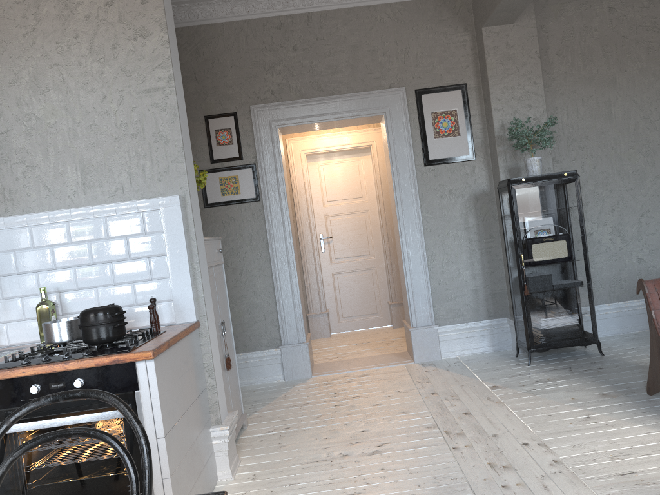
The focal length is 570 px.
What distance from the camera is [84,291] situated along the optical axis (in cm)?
294

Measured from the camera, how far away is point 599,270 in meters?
5.09

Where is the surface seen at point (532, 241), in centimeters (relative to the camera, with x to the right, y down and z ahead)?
(138, -5, 443)

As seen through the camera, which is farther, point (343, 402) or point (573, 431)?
point (343, 402)

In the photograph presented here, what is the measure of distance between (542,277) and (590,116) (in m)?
1.65

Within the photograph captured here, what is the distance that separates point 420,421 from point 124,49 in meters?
2.70

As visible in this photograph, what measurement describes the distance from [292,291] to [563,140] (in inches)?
108

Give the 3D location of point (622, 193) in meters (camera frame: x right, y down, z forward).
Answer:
(2.39, -0.48, 5.08)

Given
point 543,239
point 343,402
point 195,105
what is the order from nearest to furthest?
point 343,402, point 543,239, point 195,105

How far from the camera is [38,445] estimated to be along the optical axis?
1340 millimetres

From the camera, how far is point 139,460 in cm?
226

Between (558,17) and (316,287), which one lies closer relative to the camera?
(558,17)

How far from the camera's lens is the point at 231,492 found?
284 cm

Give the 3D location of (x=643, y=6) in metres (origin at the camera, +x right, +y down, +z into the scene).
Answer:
(2.55, -2.13, 5.04)

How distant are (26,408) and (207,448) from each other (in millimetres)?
1625

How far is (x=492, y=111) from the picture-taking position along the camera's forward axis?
4.82 metres

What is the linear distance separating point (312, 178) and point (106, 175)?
407 centimetres

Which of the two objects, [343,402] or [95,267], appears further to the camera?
[343,402]

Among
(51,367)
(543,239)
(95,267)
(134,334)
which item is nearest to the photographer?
(51,367)

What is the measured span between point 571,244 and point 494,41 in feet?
5.97

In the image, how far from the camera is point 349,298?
699 centimetres

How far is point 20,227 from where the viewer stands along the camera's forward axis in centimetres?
292

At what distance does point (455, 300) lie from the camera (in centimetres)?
505
